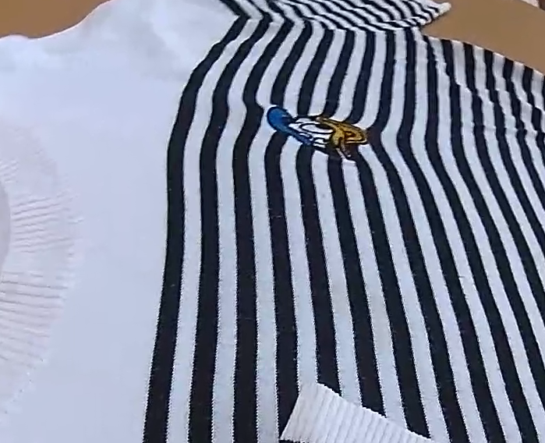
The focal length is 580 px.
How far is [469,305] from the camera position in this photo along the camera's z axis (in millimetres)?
223

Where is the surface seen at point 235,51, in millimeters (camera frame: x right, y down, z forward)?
(-23, -98, 327)

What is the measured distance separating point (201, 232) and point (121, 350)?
0.197 feet

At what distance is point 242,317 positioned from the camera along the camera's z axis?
0.203m

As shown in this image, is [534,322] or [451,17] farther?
[451,17]

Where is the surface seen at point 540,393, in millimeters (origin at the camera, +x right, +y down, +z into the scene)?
(103, 63, 199)

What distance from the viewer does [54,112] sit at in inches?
10.54

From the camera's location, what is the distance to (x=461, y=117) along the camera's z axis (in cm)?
32.3

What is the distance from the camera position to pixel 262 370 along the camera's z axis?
18.9 centimetres

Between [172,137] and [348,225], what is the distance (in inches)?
3.57

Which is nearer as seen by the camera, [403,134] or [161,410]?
[161,410]

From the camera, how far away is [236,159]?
261 millimetres

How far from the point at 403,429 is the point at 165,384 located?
3.05 inches

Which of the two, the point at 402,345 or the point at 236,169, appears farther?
the point at 236,169

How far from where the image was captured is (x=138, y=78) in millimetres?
295

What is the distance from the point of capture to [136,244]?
0.721 ft

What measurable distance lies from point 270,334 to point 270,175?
83 millimetres

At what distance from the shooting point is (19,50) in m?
0.294

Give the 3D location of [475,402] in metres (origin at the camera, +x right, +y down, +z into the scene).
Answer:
(0.072, 0.063, 0.192)

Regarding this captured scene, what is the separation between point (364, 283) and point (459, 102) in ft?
0.542

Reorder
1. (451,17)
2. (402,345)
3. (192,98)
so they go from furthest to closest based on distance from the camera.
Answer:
(451,17), (192,98), (402,345)

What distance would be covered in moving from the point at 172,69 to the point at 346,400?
0.205 meters

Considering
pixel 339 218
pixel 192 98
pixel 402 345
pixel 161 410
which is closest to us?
pixel 161 410
